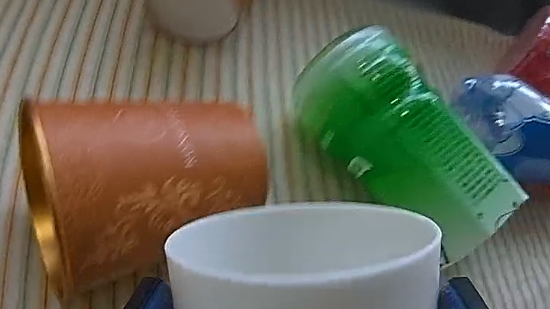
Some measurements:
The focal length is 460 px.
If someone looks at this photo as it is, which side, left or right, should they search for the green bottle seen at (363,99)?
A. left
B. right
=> B
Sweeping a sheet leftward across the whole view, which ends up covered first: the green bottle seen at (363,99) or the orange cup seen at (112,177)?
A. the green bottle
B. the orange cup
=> A
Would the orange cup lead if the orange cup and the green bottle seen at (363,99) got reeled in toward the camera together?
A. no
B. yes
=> B
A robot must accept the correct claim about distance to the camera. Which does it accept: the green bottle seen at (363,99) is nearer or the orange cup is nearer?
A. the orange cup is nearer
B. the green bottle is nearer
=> A
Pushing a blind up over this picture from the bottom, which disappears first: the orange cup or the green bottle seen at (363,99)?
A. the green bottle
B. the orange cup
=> B
